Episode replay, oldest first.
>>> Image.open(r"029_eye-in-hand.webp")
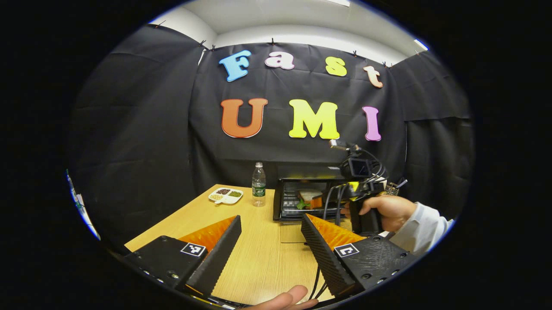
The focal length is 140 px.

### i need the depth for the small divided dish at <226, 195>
The camera is 23.3 inches from the small divided dish at <226, 195>.

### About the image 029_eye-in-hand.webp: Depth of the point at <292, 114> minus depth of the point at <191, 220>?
by 16.3 inches

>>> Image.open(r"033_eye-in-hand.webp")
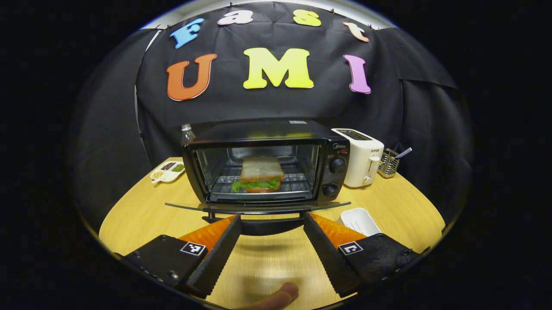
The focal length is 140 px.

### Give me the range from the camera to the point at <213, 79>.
Estimated at 19.3 inches.

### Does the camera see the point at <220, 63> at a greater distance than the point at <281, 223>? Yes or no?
Yes.

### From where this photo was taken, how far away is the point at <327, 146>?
8.6 inches, roughly.

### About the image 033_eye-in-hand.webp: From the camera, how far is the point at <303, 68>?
Estimated at 19.7 inches.

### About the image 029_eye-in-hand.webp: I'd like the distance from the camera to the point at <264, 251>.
Looks like 11.1 inches.

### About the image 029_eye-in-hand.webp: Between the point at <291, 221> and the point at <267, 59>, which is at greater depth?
I think the point at <267, 59>.

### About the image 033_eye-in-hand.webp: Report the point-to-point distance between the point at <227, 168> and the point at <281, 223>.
It comes to 11.3 inches.

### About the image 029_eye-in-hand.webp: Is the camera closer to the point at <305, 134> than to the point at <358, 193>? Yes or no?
No.

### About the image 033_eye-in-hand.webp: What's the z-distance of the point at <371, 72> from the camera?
That's 18.4 inches.

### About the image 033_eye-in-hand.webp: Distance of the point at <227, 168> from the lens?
Close to 15.1 inches.

